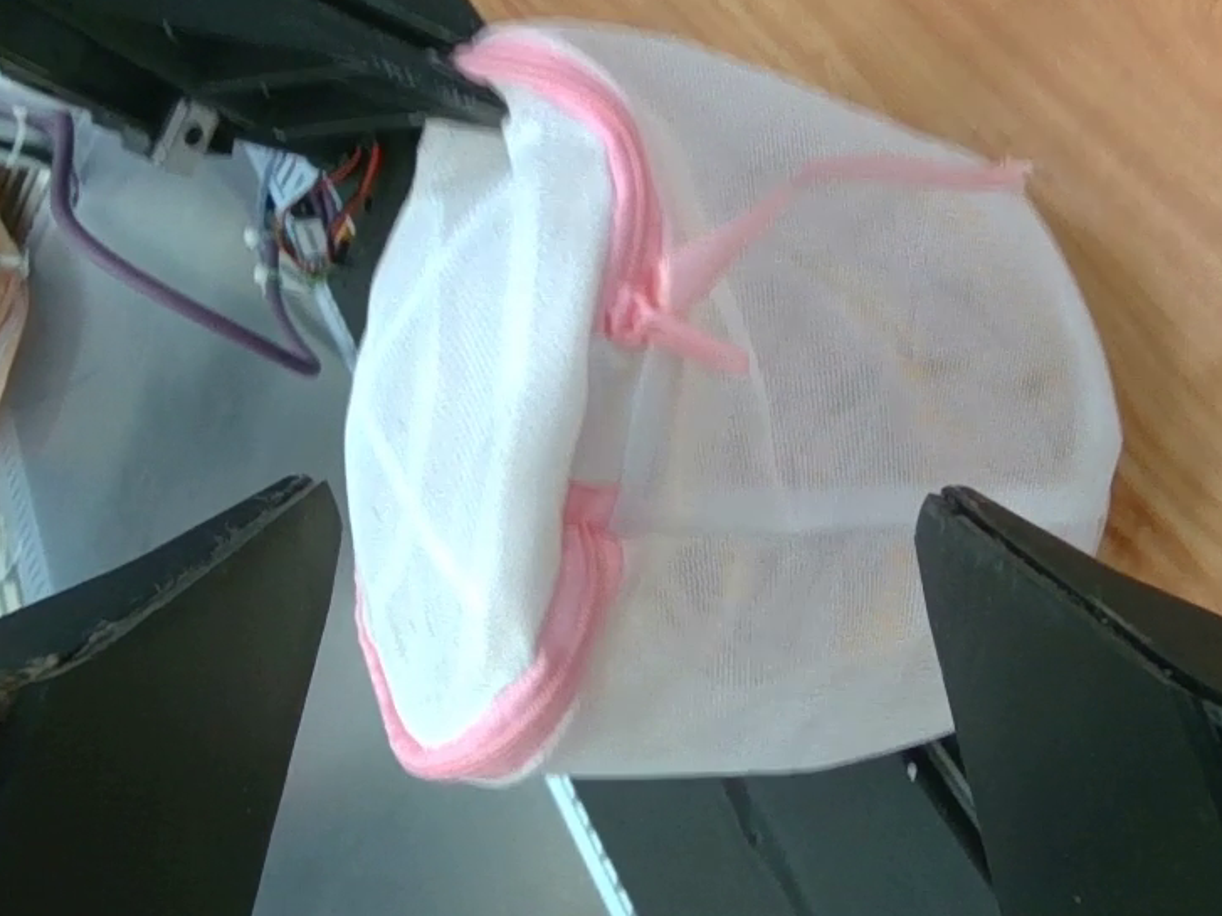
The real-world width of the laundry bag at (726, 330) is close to 17.1 cm.
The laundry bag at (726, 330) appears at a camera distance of 18.8 cm.
